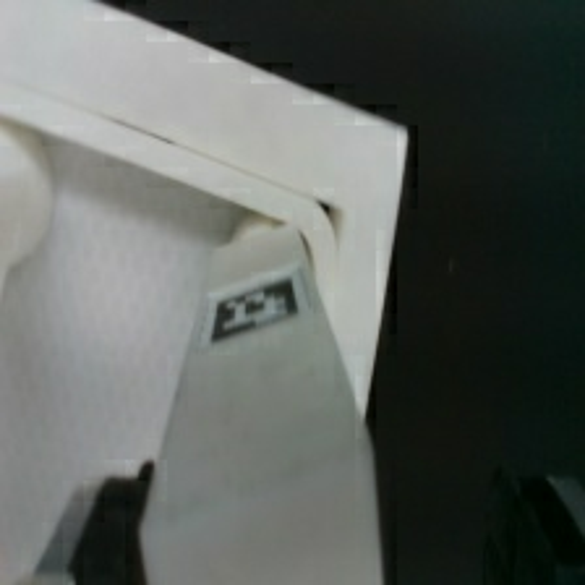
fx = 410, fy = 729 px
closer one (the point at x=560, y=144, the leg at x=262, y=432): The leg at x=262, y=432
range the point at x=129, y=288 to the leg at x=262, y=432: 132 millimeters
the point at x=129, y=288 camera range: 176 millimeters
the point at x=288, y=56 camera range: 173 millimeters
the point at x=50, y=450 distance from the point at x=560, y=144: 241 millimeters
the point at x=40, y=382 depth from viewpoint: 177 millimeters
